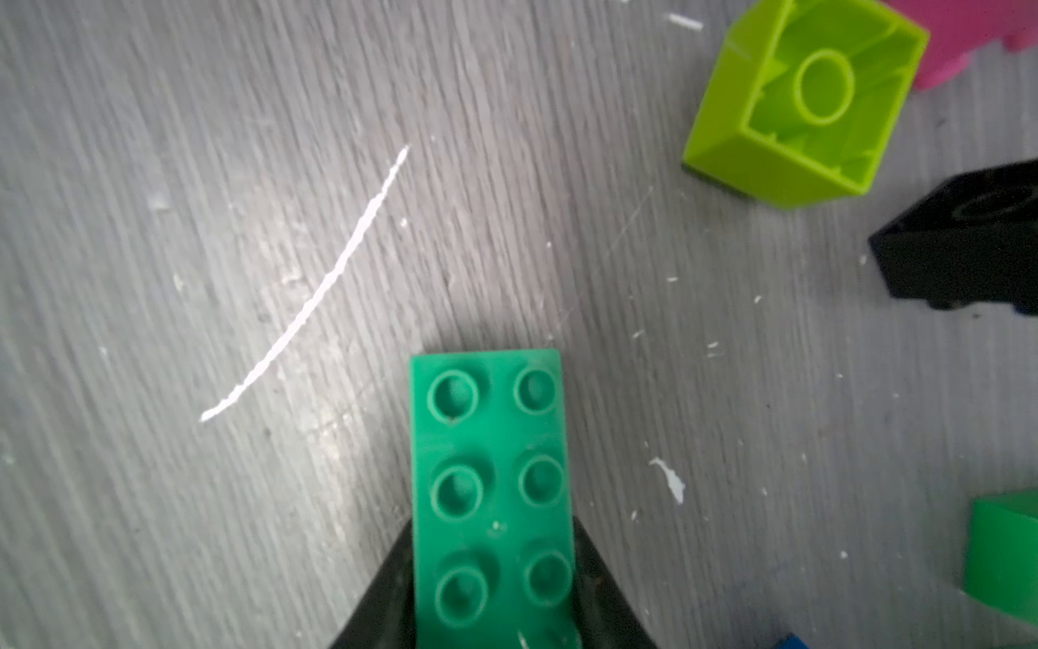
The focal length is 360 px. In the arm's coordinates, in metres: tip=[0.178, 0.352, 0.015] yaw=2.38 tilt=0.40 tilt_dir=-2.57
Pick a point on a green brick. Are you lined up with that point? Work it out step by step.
Green brick: at (492, 505)
Spot straight below the gripper: (502, 534)
Error right in the image ≈ -0.004 m
Error up in the image ≈ 0.021 m
Image right, in the arm's axes = (cos(yaw), sin(yaw)) = (cos(2.38), sin(2.38)) = (-0.724, 0.690)
Image up, in the arm's axes = (-sin(yaw), cos(yaw)) = (-0.690, -0.724)
Move = error right × image right + error up × image up = -0.004 × (-0.724, 0.690) + 0.021 × (-0.690, -0.724) = (-0.012, -0.018) m
New position = tip + move = (0.178, 0.352) + (-0.012, -0.018) = (0.166, 0.334) m
Distance to move = √((-0.012)² + (-0.018)²) = 0.022 m
Lined up (within 0.02 m)? 0.022 ≥ 0.02, so no
